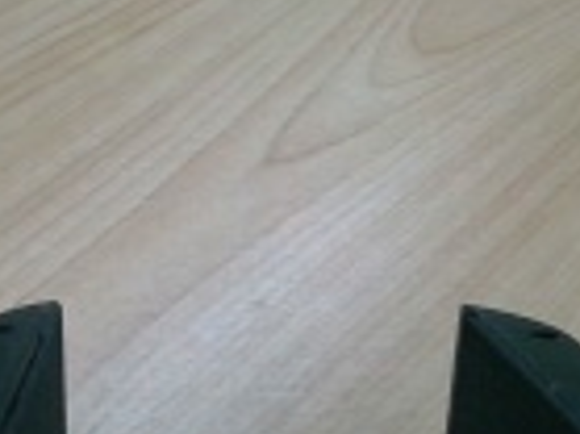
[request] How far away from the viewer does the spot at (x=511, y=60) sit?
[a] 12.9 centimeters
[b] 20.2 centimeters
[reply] b
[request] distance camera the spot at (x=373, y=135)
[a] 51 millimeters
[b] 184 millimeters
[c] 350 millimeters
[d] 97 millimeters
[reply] b
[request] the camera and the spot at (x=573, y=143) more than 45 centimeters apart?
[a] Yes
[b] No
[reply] b
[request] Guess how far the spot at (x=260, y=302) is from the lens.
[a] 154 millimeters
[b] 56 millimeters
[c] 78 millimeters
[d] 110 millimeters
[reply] a
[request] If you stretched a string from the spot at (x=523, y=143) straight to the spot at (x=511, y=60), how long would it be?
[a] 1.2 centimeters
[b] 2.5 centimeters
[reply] b
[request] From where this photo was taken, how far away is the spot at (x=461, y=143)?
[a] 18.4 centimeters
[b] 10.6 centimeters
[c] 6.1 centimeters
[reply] a
